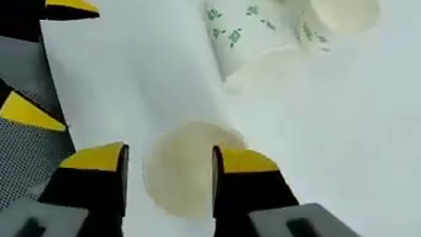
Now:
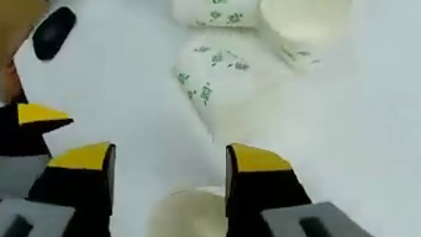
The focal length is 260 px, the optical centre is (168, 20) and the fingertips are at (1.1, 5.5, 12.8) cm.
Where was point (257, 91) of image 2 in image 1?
[279, 52]
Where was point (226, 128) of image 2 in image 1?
[241, 74]
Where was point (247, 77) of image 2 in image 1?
[273, 37]
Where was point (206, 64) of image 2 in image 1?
[241, 11]
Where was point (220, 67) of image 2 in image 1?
[253, 18]
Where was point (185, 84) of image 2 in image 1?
[214, 21]
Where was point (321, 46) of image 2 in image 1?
[340, 38]
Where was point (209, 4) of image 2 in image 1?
out of view
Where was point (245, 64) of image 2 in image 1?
[273, 25]
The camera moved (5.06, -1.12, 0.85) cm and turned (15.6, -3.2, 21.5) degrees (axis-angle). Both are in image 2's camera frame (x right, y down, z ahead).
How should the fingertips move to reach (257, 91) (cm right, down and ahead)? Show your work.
In image 1: (279, 52)
Lens distortion: small
Without the rotation = (279, 52) rotated by (-15.6, 3.2, -21.5) degrees = (321, 77)
Shift in x = 321 - 257 = 64 px
Pixels from centre = 321 - 168 = 153 px
Depth = (focal length × move right - pixels from centre × move ahead) / shift = (260 × 5.06 - 153 × 0.85) / 64 = (1315.6 - 130.05) / 64 = 1185.55 / 64 = 18.5 cm
Right of the camera ≈ 6.8 cm
Down from the camera ≈ 5.5 cm
Offset = (right, down, depth) - fingertips = (6.8, 5.5, 18.5) - (1.1, 5.5, 12.8) = (5.7, 0.0, 5.7) cm
Is that point where the fingertips would close? no
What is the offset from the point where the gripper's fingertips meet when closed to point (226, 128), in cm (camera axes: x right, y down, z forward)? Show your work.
In image 1: (241, 74)
Lens distortion: large, but it has little effect on this depth
Without the rotation = (241, 74) rotated by (-15.6, 3.2, -21.5) degrees = (294, 116)
Shift in x = 294 - 226 = 68 px
Pixels from centre = 294 - 168 = 126 px
Depth = (focal length × move right - pixels from centre × move ahead) / shift = (260 × 5.06 - 126 × 0.85) / 68 = (1315.6 - 107.1) / 68 = 1208.5 / 68 = 17.8 cm
Right of the camera ≈ 4.3 cm
Down from the camera ≈ 8.0 cm
Offset = (right, down, depth) - fingertips = (4.3, 8.0, 17.8) - (1.1, 5.5, 12.8) = (3.2, 2.5, 5.0) cm
Is that point where the fingertips would close? no
